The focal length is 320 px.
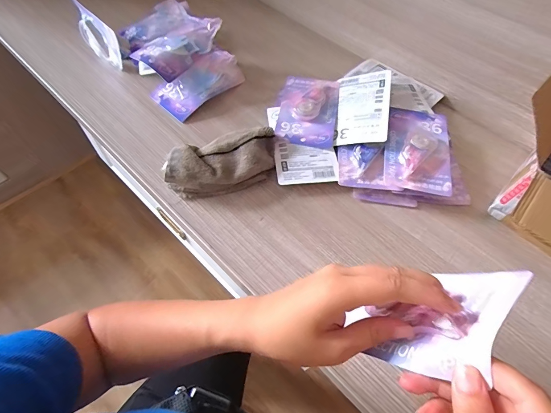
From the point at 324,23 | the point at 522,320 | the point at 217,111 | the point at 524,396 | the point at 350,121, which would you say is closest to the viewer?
the point at 524,396

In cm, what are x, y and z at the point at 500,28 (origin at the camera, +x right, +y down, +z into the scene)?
(33.5, -26.5, 47.0)

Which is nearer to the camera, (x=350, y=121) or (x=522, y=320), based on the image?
(x=522, y=320)

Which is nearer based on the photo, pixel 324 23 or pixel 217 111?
pixel 217 111

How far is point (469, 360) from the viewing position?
0.600ft

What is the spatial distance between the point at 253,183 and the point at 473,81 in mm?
414

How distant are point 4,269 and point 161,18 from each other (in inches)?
51.24

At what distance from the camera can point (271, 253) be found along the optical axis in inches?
16.50

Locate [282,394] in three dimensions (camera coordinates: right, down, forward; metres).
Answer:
(0.023, 0.594, 0.995)

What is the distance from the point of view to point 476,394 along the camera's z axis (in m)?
0.174

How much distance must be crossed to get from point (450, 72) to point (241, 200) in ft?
1.412

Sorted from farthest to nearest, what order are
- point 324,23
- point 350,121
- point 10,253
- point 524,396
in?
1. point 10,253
2. point 324,23
3. point 350,121
4. point 524,396

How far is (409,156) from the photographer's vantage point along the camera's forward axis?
1.500 feet

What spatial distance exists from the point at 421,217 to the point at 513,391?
32.0 centimetres

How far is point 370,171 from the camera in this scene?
1.553 feet

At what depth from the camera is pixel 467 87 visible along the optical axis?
1.793ft

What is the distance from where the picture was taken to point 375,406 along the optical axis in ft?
1.097

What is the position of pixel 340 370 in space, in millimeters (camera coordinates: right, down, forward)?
(71, 179, 344)

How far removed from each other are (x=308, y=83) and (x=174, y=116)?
0.245 metres

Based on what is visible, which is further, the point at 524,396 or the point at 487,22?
the point at 487,22

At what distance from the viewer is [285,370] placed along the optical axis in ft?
3.316

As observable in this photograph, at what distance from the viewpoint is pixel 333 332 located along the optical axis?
0.710ft

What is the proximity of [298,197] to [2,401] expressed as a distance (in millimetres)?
359
